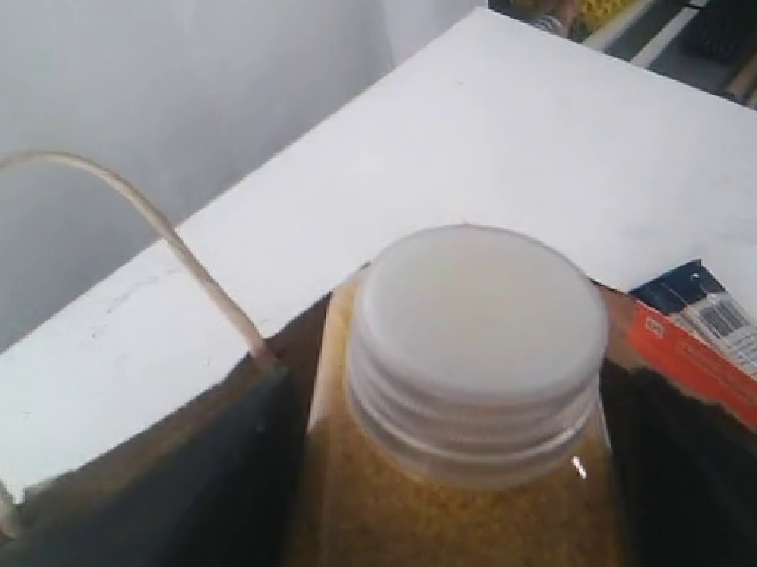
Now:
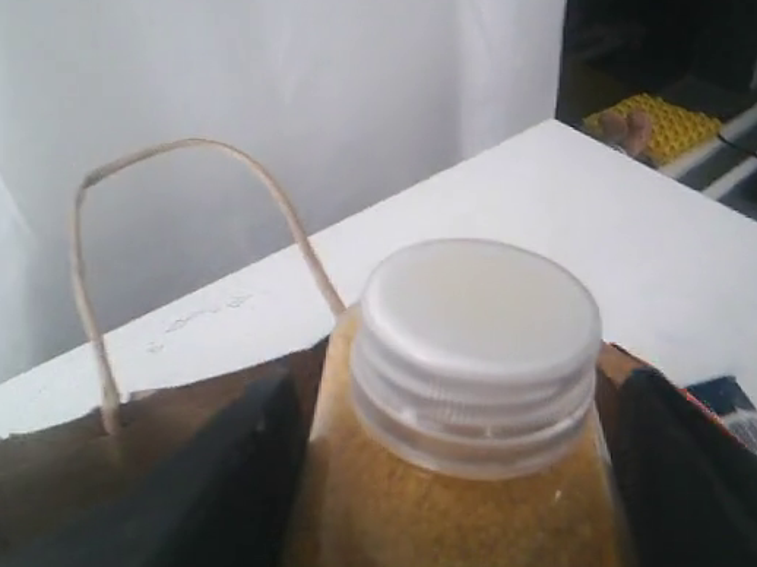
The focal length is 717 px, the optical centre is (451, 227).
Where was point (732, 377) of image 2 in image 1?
[699, 260]
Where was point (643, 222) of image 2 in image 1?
[591, 110]
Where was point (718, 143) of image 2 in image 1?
out of view
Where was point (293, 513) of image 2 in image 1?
on the gripper
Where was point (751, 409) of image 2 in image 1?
[721, 291]
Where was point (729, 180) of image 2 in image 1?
[666, 36]
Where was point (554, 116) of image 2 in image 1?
[487, 4]
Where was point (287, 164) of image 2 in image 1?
[202, 105]
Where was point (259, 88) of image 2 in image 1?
[152, 26]
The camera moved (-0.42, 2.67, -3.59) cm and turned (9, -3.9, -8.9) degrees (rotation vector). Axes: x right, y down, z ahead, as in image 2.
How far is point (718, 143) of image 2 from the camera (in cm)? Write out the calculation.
Same point in image 1: out of view, so can't triangulate
Estimated depth: about 214.8 cm
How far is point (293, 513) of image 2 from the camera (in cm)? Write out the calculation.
Same point in image 1: it moves with the camera, so can't triangulate
Estimated depth: about 10.4 cm
